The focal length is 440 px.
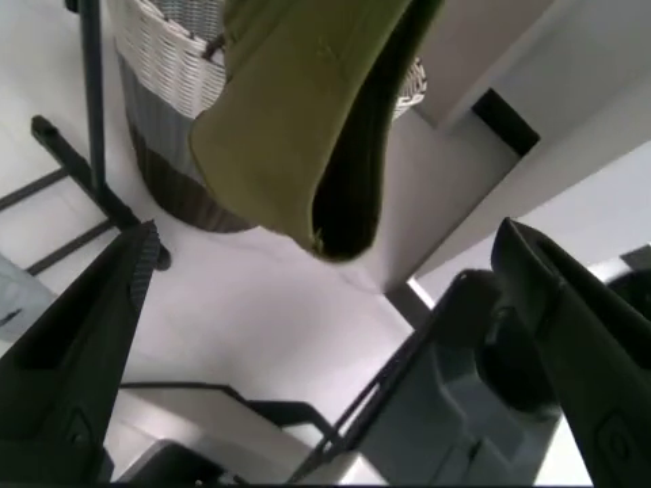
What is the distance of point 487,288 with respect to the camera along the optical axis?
408 millimetres

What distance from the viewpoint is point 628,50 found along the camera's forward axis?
3.925 feet

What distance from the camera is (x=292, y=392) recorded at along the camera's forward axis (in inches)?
34.39

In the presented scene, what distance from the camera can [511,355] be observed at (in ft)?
1.189

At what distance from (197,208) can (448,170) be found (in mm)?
795

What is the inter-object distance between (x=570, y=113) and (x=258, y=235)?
1004 millimetres

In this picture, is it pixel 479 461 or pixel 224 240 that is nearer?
pixel 479 461

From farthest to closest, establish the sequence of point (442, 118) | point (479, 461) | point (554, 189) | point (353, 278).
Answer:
point (442, 118), point (353, 278), point (554, 189), point (479, 461)

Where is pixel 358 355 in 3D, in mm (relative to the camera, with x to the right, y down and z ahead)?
(69, 245, 974)

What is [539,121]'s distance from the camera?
1.404 meters

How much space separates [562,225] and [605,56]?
0.830 meters

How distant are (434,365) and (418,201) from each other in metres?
0.921

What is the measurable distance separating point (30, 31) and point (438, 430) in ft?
3.751

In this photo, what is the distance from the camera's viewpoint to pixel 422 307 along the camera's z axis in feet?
3.322

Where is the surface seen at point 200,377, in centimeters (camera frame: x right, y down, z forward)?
(-23.6, 25.0, 80.8)

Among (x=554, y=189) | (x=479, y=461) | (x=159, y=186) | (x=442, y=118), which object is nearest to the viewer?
(x=479, y=461)

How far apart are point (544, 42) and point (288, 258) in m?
0.957

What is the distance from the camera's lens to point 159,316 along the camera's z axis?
0.820 m

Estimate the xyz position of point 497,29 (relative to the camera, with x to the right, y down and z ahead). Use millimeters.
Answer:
(430, -544, 1154)

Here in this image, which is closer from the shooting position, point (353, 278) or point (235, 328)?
point (235, 328)

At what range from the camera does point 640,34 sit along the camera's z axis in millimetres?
1160

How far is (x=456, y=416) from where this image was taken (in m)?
0.343

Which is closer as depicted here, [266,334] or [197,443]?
[197,443]
